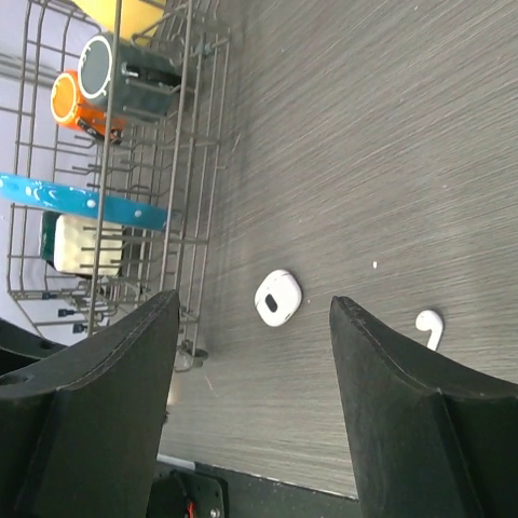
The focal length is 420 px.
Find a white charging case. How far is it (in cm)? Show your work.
Position in the image: (278, 294)
Endpoints: (262, 282), (292, 313)
Size in pixels = sqrt((292 - 262)^2 + (313 - 282)^2) = 43 px
True size: about 4.4 cm
Depth = focal length * true size / size in pixels = 420 * 4.4 / 43 = 43.0 cm
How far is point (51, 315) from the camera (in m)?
0.768
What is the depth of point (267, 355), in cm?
44.1
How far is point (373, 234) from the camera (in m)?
0.348
